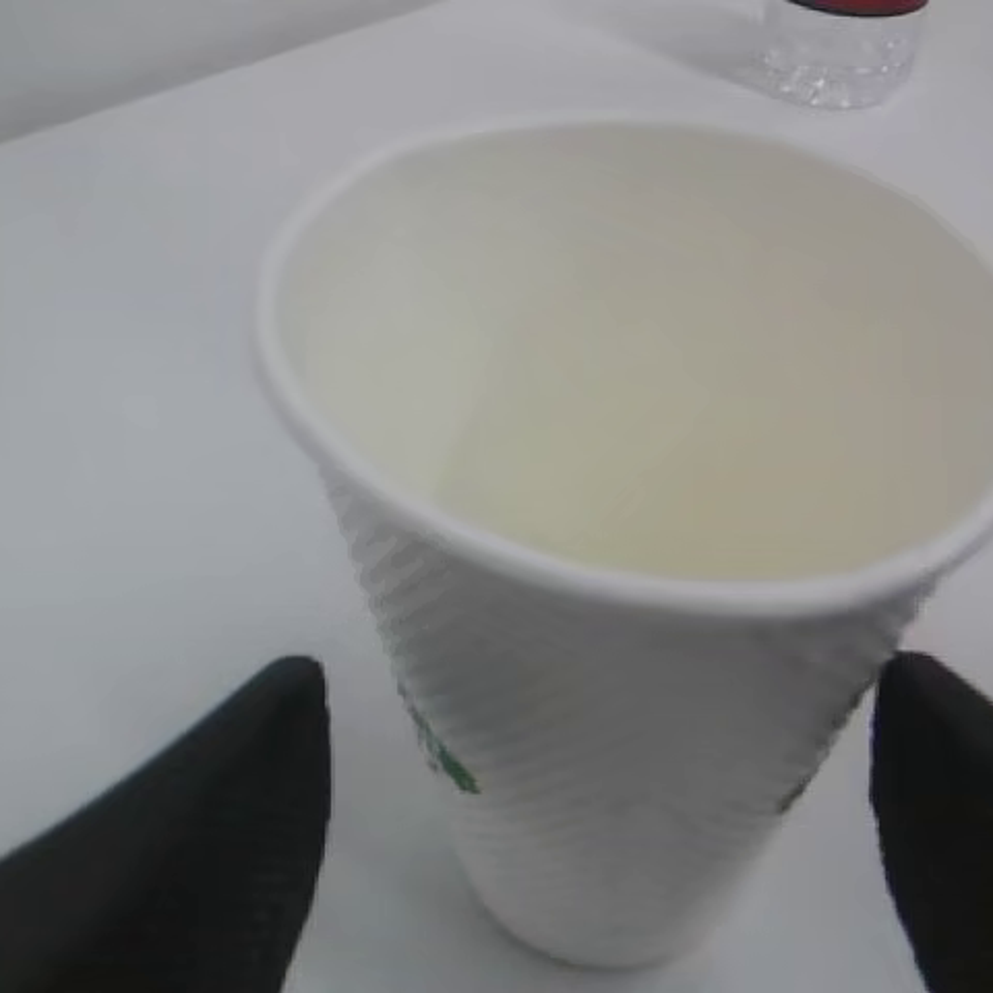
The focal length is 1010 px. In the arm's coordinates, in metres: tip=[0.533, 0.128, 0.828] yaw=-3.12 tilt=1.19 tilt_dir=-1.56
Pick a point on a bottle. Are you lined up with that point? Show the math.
Bottle: pixel (838, 52)
Where the gripper would land if it went straight down: (589, 912)
Gap right in the picture ≈ 0.095 m
Gap up in the picture ≈ 0.333 m
Picture right, in the arm's axes = (cos(yaw), sin(yaw)) = (cos(-3.12), sin(-3.12)) = (-1.000, -0.022)
Picture up, in the arm's axes = (-sin(yaw), cos(yaw)) = (0.022, -1.000)
Move = gap right · picture right + gap up · picture up = 0.095 · (-1.000, -0.022) + 0.333 · (0.022, -1.000) = (-0.088, -0.335) m
New position = tip + move = (0.533, 0.128) + (-0.088, -0.335) = (0.445, -0.207) m
Length of the move = √((-0.088)² + (-0.335)²) = 0.346 m
Lined up (within 0.02 m)? 0.346 ≥ 0.02, so no
